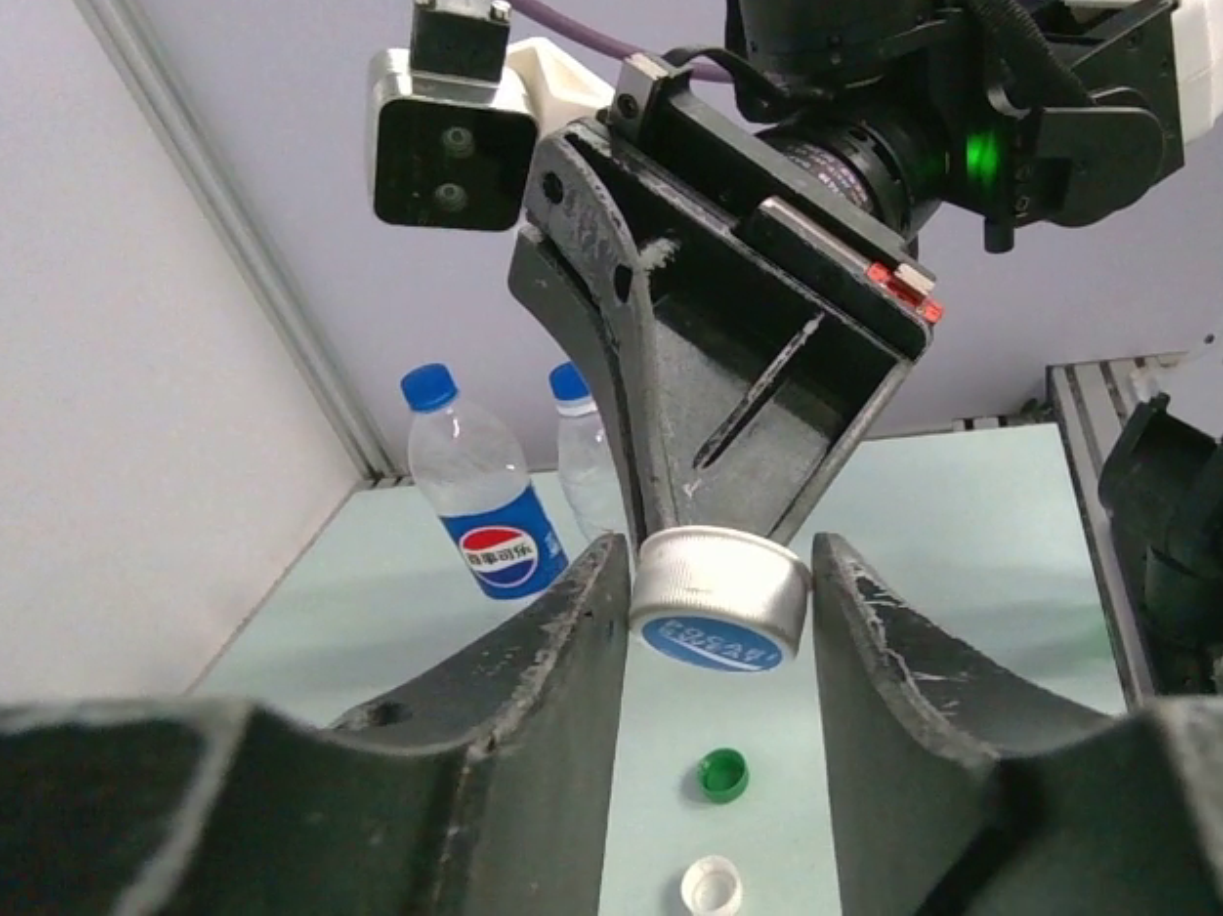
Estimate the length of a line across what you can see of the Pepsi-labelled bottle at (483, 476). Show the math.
Real size ~ 6.6 cm
Endpoints: (433, 507), (522, 453)
Size in pixels = sqrt((522 - 433)**2 + (507 - 453)**2) = 104 px
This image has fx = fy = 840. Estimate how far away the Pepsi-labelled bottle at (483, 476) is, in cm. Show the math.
Depth = focal length * real size / size in pixels = 840 * 6.6 / 104 = 53.3 cm
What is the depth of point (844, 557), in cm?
12.4
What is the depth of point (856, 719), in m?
0.090
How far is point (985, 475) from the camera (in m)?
0.675
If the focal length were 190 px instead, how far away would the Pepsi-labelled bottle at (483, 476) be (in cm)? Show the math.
Depth = focal length * real size / size in pixels = 190 * 6.6 / 104 = 12.1 cm
